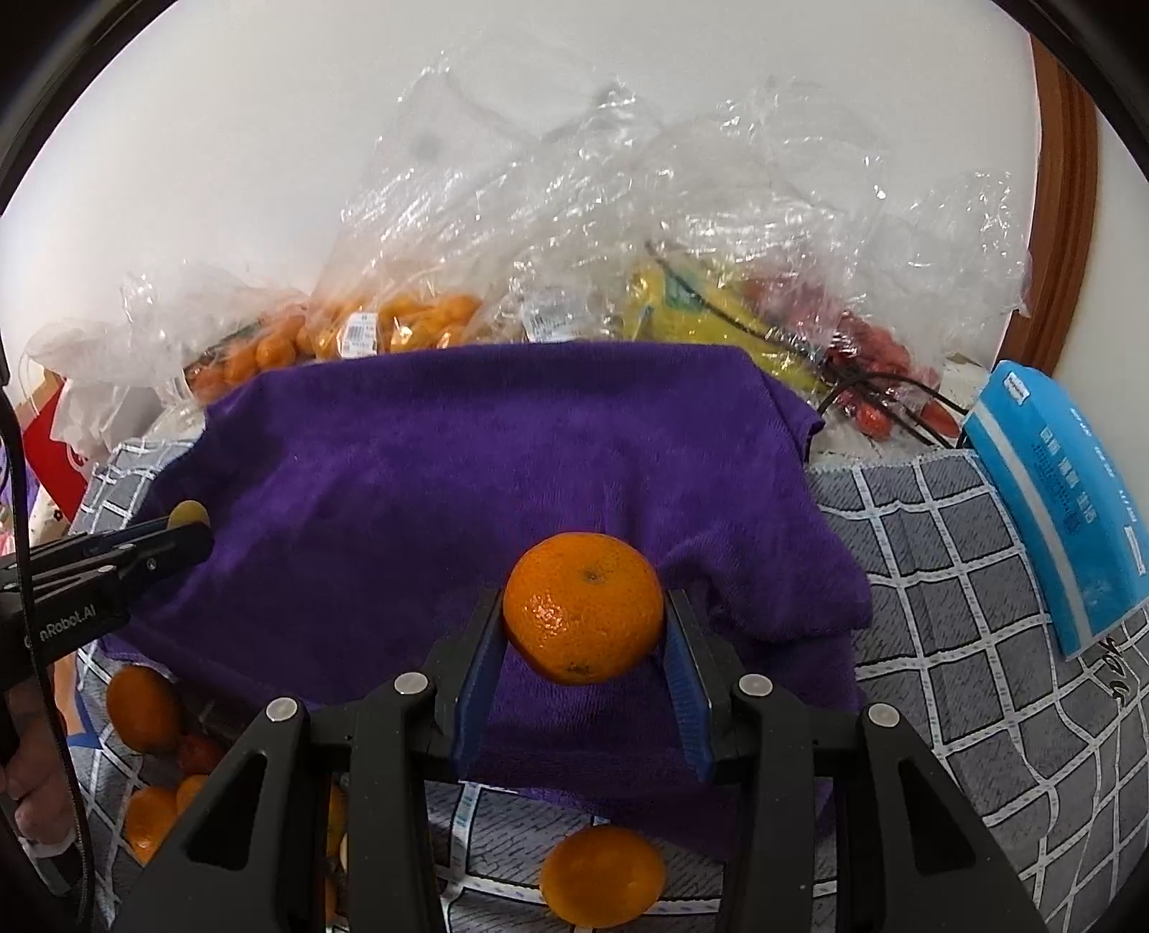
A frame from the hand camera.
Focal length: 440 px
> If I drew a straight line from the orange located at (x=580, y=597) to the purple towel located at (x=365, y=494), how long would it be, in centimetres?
15.6
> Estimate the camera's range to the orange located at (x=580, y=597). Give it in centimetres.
10.1
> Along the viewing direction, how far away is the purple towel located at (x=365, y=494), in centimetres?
20.8
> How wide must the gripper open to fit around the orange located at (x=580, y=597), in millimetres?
40
